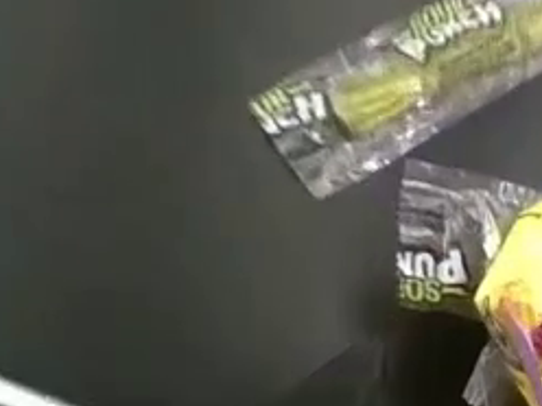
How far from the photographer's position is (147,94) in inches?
6.45

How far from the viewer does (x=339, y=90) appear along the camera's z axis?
16.5 cm

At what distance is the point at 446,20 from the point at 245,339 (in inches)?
3.52

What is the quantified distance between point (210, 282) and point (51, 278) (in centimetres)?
2.9

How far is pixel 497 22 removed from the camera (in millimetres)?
168

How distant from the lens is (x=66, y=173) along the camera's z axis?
0.16 meters

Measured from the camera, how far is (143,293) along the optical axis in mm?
147

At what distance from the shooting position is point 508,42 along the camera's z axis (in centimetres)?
16.4

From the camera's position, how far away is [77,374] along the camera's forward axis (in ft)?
0.46

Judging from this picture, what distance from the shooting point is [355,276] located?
0.491 ft

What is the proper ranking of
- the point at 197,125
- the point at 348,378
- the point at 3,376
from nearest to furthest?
the point at 348,378, the point at 3,376, the point at 197,125

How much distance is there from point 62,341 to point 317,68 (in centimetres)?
7.9

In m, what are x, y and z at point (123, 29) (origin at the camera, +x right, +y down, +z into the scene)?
(-0.031, -0.038, 0.169)

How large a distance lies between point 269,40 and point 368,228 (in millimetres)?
50

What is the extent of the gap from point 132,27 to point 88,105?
0.02 m

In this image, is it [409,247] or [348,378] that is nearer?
[348,378]

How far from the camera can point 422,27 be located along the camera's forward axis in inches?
6.72

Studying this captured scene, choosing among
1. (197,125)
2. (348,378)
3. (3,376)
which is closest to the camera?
(348,378)

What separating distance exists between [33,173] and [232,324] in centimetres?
5.0

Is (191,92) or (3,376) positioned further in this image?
(191,92)

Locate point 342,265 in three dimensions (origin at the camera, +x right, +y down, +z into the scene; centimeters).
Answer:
(1.5, 1.3, 15.1)

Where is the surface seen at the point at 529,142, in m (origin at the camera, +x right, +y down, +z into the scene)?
(0.060, -0.014, 0.159)
